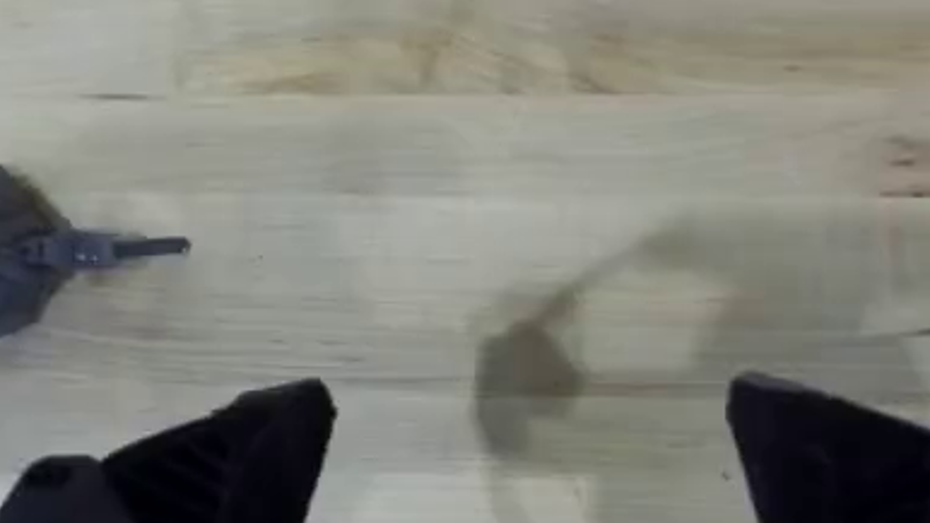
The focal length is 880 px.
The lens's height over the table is 0.40 m.
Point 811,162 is 0.00 m above the table.
